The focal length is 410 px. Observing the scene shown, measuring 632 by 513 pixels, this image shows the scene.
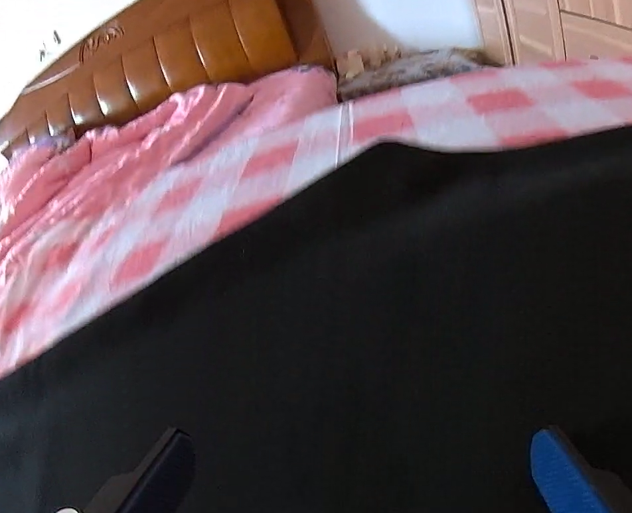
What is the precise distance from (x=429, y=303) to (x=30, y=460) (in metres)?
0.246

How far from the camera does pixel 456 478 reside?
99 mm

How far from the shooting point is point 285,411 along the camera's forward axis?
0.483ft

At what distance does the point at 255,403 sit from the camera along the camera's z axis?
156mm

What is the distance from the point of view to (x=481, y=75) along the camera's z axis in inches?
15.42

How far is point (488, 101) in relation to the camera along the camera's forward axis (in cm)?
33.1

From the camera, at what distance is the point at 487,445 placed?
0.336ft

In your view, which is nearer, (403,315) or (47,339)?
(403,315)

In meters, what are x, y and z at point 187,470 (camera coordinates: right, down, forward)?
(-0.038, 0.058, 0.099)

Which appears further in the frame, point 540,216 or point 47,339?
point 47,339

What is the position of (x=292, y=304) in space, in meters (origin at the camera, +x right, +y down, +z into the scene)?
(-0.011, 0.022, 0.187)

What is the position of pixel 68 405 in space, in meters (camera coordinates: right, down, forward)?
(-0.152, 0.082, 0.203)

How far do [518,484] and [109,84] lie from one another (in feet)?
6.184

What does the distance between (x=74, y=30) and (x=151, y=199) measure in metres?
1.705

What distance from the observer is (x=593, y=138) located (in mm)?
195

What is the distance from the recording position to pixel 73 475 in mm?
163

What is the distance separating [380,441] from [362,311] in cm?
5.9

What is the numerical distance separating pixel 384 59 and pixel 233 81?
58.5 cm

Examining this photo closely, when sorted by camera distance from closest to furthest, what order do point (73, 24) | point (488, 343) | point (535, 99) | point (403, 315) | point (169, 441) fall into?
point (169, 441) < point (488, 343) < point (403, 315) < point (535, 99) < point (73, 24)

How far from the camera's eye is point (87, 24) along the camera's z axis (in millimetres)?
1437

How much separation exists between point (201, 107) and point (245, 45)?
0.427 metres

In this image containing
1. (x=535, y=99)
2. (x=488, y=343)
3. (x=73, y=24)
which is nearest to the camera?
(x=488, y=343)

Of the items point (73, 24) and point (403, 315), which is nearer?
point (403, 315)
